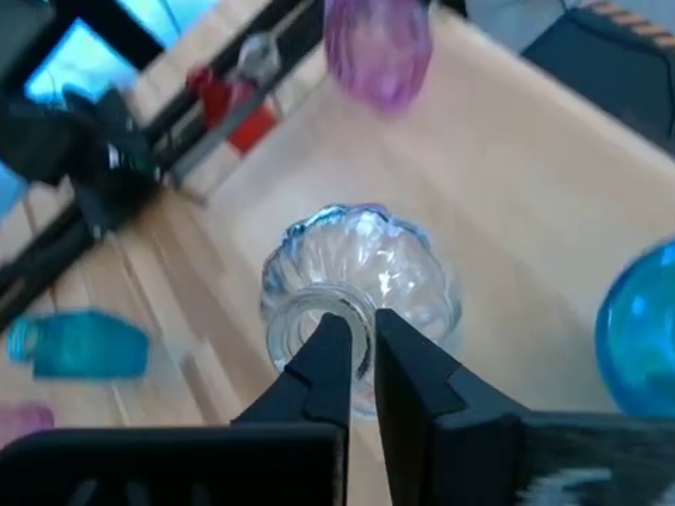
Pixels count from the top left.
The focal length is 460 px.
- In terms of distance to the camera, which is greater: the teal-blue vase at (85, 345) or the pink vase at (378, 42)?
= teal-blue vase
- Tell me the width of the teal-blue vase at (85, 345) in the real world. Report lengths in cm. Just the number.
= 6.3
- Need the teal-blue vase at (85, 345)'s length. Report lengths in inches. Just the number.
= 5.2
